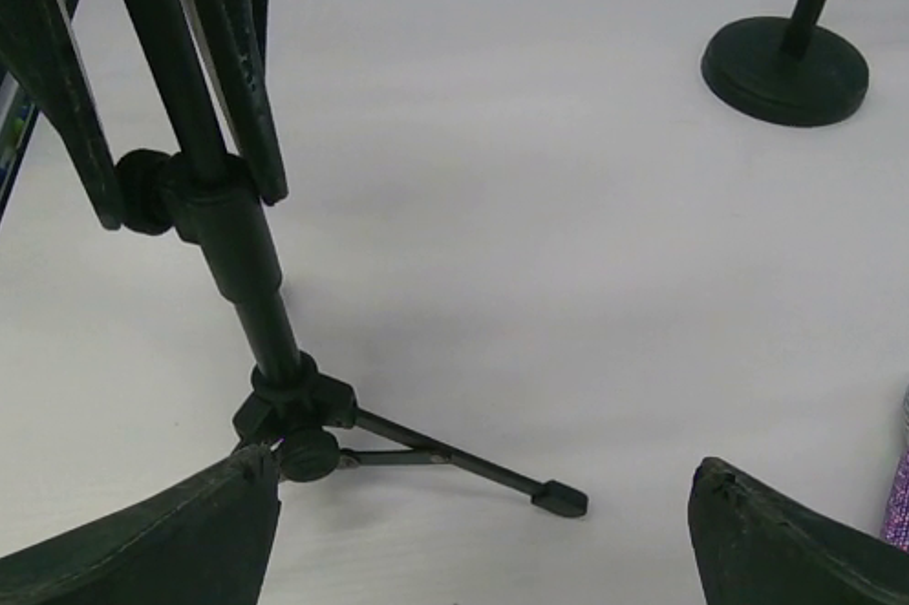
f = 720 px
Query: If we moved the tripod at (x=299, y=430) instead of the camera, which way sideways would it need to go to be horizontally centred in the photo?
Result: right
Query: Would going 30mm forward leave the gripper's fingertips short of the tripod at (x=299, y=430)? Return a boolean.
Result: True
